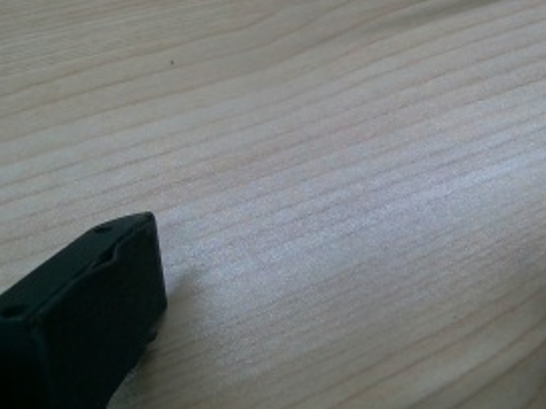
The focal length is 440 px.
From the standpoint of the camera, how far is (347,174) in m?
0.11

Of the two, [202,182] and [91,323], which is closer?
[91,323]

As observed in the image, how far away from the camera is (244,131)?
122 mm

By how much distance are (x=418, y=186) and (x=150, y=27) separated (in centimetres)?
9.8

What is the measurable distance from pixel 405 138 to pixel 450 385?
0.206ft

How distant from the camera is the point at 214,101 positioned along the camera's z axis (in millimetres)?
128

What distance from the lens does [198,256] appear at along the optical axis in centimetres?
10.7

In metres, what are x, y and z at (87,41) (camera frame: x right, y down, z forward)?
(-0.057, -0.051, 0.144)

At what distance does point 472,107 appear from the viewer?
118 mm

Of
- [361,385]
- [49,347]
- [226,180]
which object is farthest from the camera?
[226,180]

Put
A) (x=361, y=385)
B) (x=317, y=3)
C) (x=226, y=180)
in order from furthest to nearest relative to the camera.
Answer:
(x=317, y=3) > (x=226, y=180) > (x=361, y=385)

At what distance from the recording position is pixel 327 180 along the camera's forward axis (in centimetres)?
11.2

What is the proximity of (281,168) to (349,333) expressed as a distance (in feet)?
0.15

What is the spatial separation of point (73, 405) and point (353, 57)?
111mm

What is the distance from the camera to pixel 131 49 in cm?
14.0

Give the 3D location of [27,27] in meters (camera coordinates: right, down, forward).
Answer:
(-0.078, -0.057, 0.149)

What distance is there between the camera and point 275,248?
0.11m

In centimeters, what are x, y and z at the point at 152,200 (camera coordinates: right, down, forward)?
(-3.0, -0.1, 11.5)

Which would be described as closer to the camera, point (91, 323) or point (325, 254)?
point (91, 323)

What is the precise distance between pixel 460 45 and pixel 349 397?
0.11 m

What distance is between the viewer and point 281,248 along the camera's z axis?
10.6 centimetres

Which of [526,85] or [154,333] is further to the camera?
[526,85]

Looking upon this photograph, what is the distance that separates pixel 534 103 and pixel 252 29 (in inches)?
3.45
